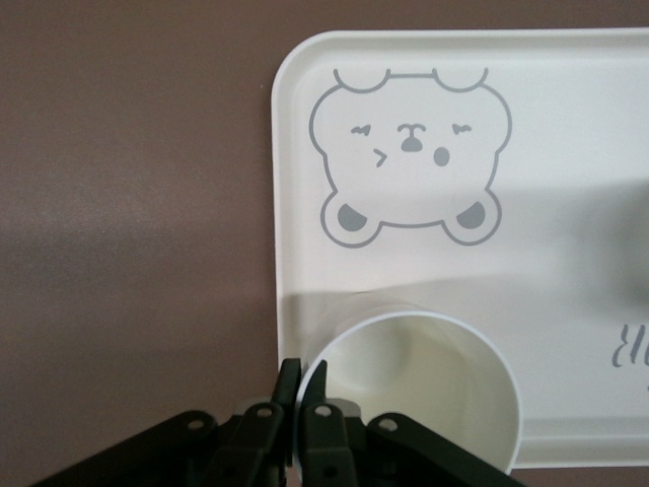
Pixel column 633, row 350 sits 0.212 metres from the camera.
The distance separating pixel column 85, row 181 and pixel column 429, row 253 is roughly 0.184 metres.
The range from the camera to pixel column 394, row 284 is 0.207 metres.
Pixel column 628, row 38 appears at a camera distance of 0.193 metres.
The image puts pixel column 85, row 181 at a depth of 0.204 metres.
